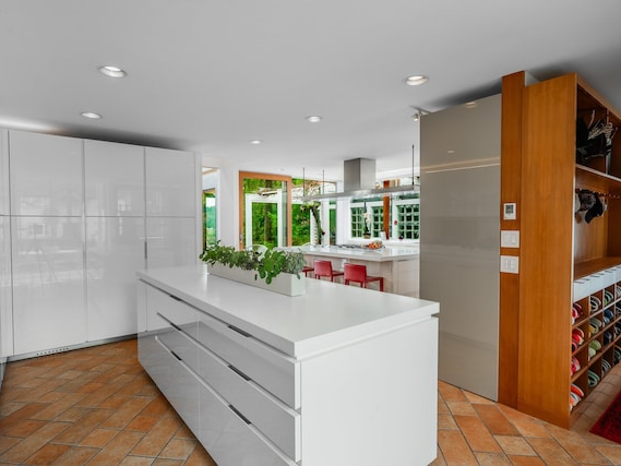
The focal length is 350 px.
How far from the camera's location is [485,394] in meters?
2.77

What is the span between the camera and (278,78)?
2.53 meters

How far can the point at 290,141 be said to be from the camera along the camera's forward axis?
177 inches

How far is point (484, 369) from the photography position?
2.77m

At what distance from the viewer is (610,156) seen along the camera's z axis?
135 inches

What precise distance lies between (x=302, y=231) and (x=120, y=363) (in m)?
4.81

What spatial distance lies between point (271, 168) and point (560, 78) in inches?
187

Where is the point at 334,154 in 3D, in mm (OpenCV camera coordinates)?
(354, -1177, 5315)

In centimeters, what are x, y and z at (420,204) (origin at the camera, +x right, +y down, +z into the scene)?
(97, -25, 315)

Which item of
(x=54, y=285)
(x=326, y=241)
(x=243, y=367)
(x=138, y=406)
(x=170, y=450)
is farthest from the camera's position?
(x=326, y=241)

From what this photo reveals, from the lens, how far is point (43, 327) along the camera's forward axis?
11.7 ft

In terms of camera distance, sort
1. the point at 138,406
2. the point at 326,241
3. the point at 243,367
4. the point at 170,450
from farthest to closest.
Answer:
1. the point at 326,241
2. the point at 138,406
3. the point at 170,450
4. the point at 243,367

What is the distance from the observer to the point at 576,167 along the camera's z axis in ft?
8.04

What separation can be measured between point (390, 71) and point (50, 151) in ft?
11.2

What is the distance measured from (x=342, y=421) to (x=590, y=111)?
3.06m

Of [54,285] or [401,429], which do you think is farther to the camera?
[54,285]

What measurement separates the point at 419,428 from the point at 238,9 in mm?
2254

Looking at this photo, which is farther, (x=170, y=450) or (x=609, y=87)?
(x=609, y=87)

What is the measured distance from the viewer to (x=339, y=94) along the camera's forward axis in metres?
2.86

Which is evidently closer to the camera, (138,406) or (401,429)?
(401,429)

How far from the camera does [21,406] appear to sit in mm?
2612

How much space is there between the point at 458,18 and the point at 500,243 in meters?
1.55

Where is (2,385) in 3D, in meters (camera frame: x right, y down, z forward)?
(-2.65, 1.31, 2.96)
